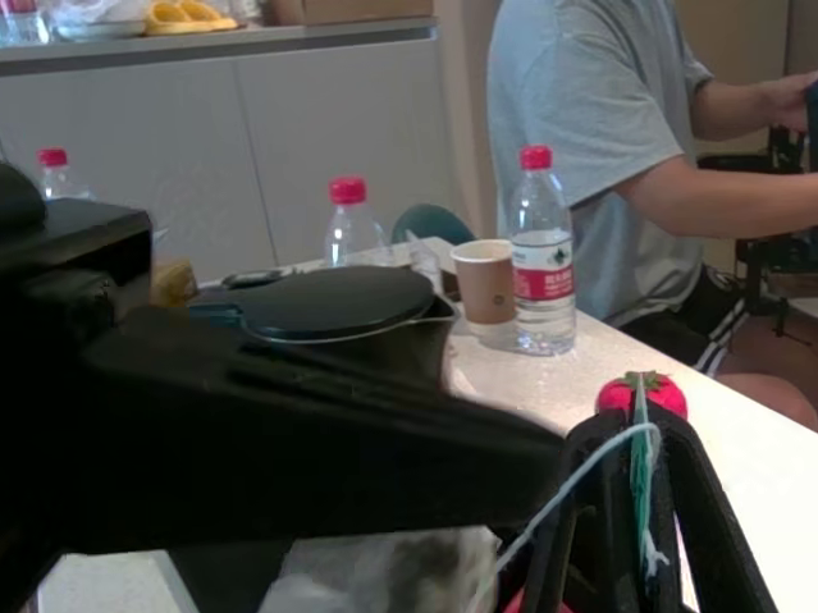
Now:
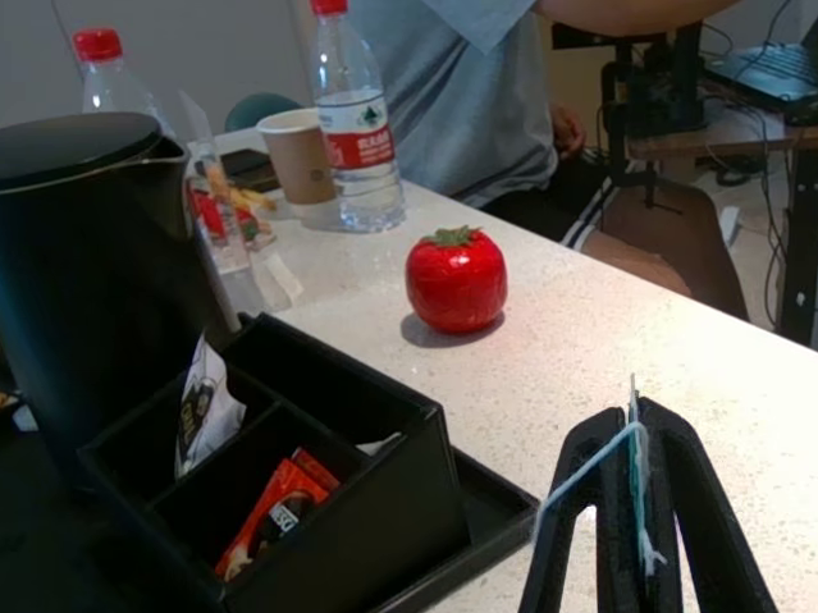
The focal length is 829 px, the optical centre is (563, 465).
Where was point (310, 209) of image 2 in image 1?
[487, 328]
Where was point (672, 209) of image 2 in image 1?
[801, 340]
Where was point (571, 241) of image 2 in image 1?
[705, 365]
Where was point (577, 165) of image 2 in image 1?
[709, 289]
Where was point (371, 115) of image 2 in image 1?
[560, 256]
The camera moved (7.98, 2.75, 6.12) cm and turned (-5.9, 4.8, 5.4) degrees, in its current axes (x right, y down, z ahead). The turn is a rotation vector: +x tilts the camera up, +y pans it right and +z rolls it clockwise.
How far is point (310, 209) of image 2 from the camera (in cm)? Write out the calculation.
Same point in image 1: (487, 328)
Lens distortion: small
Without the rotation = (487, 328) rotated by (5.9, -4.8, -5.4) degrees = (397, 248)
Parallax in x = 397 − 310 = 87 px
Pixels from centre = 397 − 563 = -166 px
Depth = (focal length × move right − pixels from centre × move ahead) ÷ parallax = (829 × 7.98 − (-166) × 6.12) ÷ 87 = (6615.42 − (-1015.92)) ÷ 87 = 7631.34 ÷ 87 = 87.7 cm
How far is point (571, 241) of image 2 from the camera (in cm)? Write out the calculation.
Same point in image 1: (705, 365)
Lens distortion: small
Without the rotation = (705, 365) rotated by (5.9, -4.8, -5.4) degrees = (622, 269)
Parallax in x = 622 − 571 = 51 px
Pixels from centre = 622 − 563 = 59 px
Depth = (focal length × move right − pixels from centre × move ahead) ÷ parallax = (829 × 7.98 − 59 × 6.12) ÷ 51 = (6615.42 − 361.08) ÷ 51 = 6254.34 ÷ 51 = 122.6 cm
